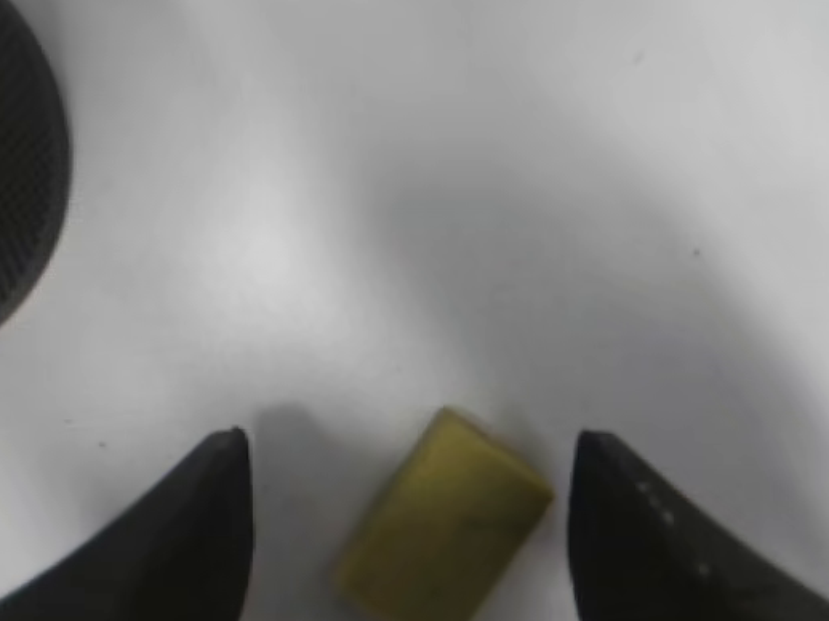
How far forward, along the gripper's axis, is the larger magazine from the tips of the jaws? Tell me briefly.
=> I can't find the larger magazine in this picture.
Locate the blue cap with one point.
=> I can't spot any blue cap.
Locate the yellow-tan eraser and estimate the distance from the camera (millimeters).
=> (444, 530), 129 mm
